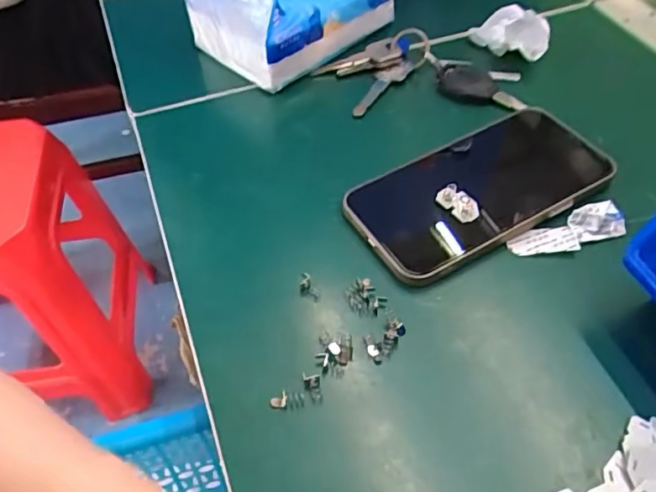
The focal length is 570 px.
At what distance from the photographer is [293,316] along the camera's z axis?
0.301 metres

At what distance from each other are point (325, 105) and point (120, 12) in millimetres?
257

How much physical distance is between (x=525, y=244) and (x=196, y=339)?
190 millimetres

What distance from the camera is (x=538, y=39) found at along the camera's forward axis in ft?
1.360

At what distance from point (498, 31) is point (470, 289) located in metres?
0.226

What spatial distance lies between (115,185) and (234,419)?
3.555 ft

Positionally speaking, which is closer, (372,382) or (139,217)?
(372,382)

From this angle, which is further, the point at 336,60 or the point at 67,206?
the point at 67,206

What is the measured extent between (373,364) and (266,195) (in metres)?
0.135

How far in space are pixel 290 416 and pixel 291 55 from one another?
10.07 inches

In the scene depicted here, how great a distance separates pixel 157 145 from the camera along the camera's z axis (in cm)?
39.0

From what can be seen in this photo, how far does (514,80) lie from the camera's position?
42.2 centimetres

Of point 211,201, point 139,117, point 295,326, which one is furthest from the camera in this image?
point 139,117

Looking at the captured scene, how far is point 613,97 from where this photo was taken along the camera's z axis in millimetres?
474

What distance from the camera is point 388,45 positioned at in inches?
17.12

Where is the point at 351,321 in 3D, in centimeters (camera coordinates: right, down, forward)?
(1.2, 3.9, 29.7)

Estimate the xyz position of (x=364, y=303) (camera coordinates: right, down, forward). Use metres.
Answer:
(0.019, 0.030, 0.302)

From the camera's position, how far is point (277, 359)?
284 mm

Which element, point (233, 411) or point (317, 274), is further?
point (317, 274)

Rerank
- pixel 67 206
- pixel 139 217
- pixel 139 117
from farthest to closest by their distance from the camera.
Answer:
pixel 139 217, pixel 67 206, pixel 139 117

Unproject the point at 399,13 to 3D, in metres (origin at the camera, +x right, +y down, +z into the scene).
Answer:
(0.057, -0.187, 0.460)

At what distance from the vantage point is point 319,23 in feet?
1.329

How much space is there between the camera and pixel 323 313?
30.1 cm
